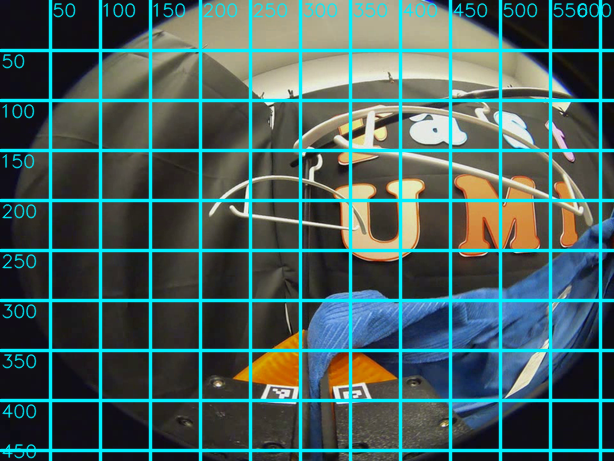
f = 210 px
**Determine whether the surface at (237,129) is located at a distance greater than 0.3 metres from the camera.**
Yes.

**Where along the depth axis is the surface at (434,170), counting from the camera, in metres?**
0.569

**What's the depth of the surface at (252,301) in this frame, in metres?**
0.746

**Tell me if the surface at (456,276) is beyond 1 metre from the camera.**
No.

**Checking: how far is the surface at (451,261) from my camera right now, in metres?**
0.519

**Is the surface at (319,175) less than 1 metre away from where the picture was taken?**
Yes.

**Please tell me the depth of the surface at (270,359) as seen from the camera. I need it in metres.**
0.093

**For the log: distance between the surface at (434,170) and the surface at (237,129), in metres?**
0.795

